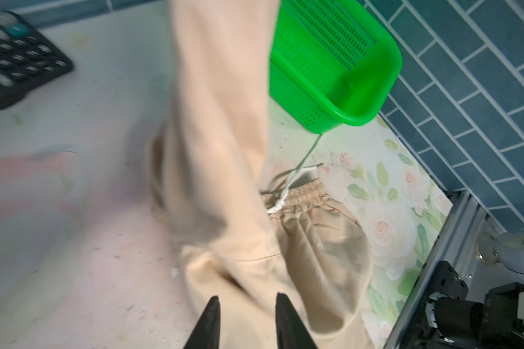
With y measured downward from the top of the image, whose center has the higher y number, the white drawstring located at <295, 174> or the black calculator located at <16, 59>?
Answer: the white drawstring
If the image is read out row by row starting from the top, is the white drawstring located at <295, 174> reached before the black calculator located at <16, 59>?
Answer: no
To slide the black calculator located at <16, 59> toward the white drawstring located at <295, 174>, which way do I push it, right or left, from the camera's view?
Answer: right
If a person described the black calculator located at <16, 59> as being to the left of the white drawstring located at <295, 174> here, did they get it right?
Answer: yes
